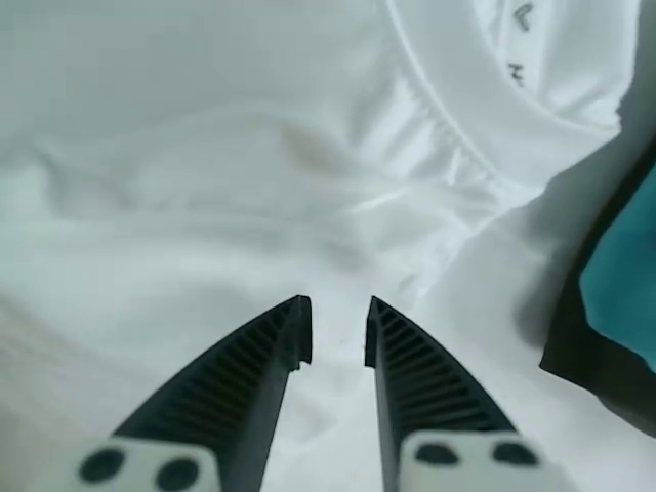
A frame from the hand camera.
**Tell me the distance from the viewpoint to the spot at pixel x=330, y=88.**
Approximately 14.4 centimeters.

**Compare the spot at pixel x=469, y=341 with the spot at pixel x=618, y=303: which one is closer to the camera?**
The spot at pixel x=618, y=303 is nearer.

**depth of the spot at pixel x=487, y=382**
Around 17.3 centimeters.

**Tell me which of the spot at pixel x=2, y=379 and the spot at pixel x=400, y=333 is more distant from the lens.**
The spot at pixel x=2, y=379, by depth.

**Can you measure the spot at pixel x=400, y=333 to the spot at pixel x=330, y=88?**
Looks like 7.9 centimeters.

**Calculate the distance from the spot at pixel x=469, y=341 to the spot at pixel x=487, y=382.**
They're about 1.9 centimeters apart.

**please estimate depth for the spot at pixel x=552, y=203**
Maybe 15.7 centimeters.

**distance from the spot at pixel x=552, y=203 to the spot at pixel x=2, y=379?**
Looks like 19.8 centimeters.

